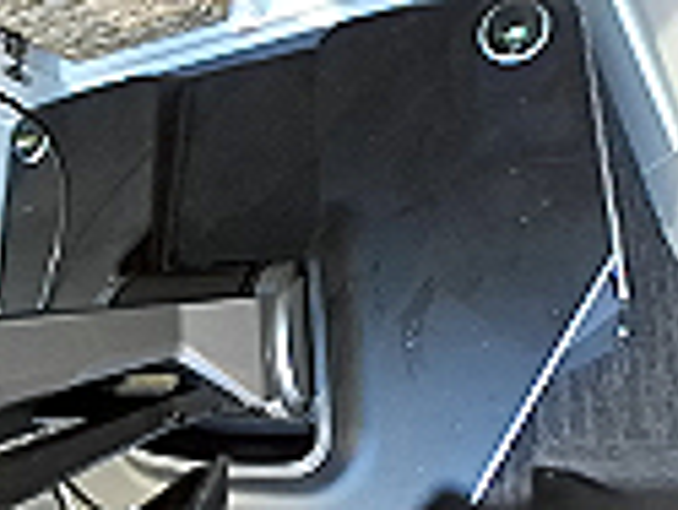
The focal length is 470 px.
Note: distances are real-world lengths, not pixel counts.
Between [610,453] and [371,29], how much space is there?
1.912 ft

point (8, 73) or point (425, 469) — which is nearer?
point (425, 469)

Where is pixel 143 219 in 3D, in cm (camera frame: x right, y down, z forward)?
(-20.9, -3.8, 49.1)

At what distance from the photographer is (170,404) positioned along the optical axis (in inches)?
10.45

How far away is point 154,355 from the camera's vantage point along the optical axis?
9.59 inches

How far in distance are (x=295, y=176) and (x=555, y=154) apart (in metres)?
0.235

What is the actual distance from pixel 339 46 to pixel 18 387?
0.408 metres

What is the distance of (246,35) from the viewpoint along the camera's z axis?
0.702 metres

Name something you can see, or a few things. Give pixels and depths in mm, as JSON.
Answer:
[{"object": "grey jointed bar", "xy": [51, 339], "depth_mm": 182}]

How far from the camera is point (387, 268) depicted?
413 mm

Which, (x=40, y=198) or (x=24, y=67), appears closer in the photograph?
(x=40, y=198)

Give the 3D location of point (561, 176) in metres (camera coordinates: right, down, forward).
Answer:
(0.173, -0.062, 0.389)

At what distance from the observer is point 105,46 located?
72.0 centimetres

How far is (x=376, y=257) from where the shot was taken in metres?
0.417

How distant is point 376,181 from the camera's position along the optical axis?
42.9cm

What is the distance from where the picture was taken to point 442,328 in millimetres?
394

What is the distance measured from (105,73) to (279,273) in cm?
60.5
